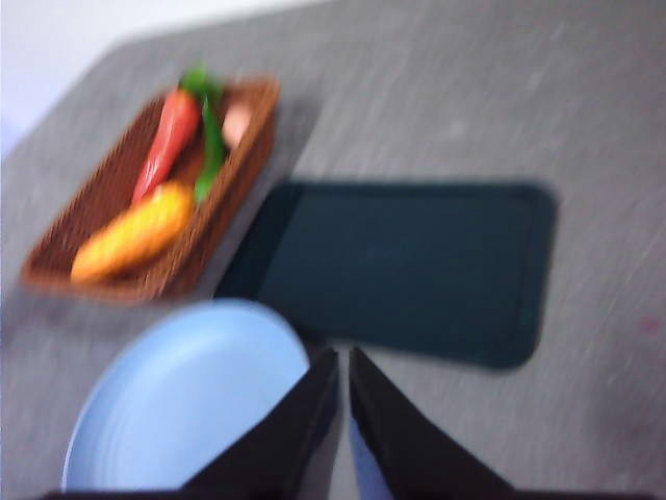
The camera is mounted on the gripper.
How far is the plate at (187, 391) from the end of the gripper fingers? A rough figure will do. 28 cm
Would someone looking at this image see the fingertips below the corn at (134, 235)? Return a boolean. True
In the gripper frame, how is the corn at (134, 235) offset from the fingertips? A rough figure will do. Left: 20 cm, then down: 8 cm, then forward: 32 cm
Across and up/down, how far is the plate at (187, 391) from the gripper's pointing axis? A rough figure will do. Left: 12 cm, then down: 16 cm
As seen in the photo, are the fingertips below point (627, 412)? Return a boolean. False
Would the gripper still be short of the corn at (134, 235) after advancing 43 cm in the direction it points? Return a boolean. False
